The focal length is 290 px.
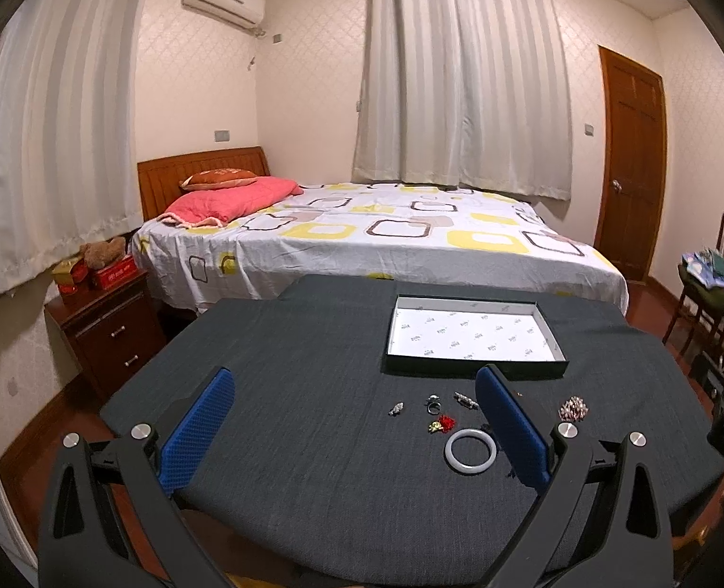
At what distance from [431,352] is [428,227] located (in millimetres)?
631

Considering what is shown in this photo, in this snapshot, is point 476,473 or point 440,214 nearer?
point 476,473

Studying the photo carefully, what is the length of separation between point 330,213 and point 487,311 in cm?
88.5

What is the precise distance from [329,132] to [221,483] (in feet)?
7.666

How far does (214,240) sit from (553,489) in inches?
45.37

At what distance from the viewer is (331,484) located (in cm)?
29.1

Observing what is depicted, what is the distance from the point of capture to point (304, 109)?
200.0 cm

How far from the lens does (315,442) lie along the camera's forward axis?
0.348 m

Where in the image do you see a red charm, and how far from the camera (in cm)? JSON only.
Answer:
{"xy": [444, 423], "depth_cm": 36.3}

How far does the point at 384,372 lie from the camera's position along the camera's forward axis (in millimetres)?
470

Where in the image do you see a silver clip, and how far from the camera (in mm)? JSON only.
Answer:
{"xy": [466, 401], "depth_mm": 394}

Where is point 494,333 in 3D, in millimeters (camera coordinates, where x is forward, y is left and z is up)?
(549, -270, -81)

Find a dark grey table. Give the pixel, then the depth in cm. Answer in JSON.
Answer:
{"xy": [285, 359], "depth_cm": 50.4}

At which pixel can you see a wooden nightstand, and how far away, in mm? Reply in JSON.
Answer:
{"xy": [110, 326], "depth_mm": 815}

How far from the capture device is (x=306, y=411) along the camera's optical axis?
399 millimetres

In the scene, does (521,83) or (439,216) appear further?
(521,83)

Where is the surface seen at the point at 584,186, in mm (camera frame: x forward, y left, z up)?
(1699, -1772, 833)

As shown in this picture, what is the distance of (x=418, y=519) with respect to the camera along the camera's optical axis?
0.247 meters

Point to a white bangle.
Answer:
(471, 452)

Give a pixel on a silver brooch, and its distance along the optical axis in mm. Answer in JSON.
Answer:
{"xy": [395, 408], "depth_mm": 392}

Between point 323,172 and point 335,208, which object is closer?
point 335,208

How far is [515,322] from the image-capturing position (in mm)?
574

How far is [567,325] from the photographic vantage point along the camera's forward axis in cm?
54.9
